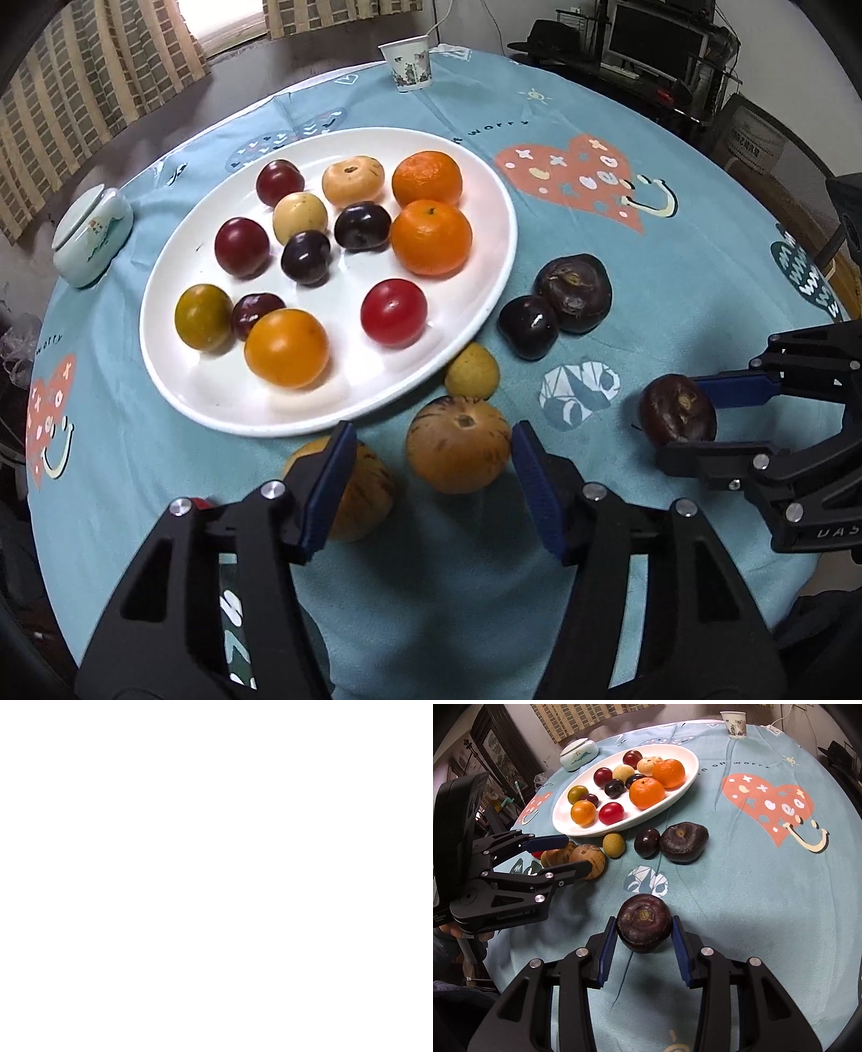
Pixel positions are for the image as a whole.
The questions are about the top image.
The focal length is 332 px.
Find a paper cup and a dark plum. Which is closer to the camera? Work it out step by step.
Paper cup: pixel (408, 65), depth: about 33.7 cm
Dark plum: pixel (528, 328), depth: about 15.1 cm
Depths: 15.1 < 33.7
Closer to the camera: dark plum
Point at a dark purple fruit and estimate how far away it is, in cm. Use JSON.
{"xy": [576, 294], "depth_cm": 16.0}
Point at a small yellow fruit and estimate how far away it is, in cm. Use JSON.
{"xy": [472, 372], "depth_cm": 13.9}
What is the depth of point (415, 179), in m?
0.182
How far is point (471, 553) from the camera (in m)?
0.119
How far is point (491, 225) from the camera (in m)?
0.184
